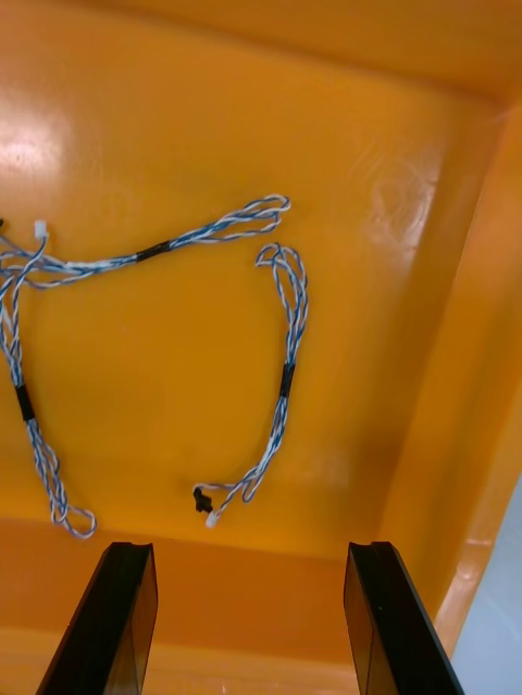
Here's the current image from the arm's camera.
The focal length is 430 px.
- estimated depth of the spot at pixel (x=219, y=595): 0.23 metres
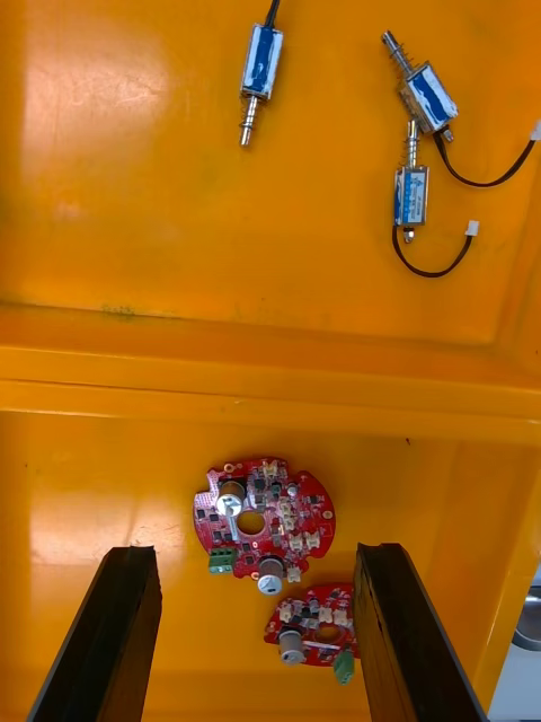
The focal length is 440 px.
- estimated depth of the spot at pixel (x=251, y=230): 0.25 metres
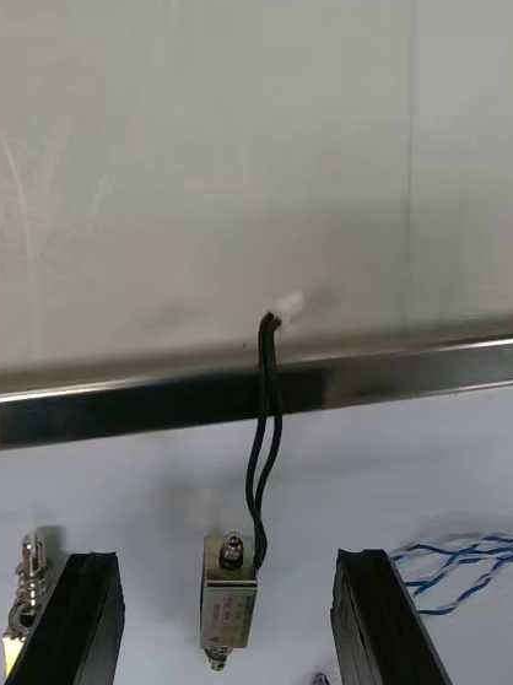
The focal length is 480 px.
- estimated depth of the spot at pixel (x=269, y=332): 0.13 metres
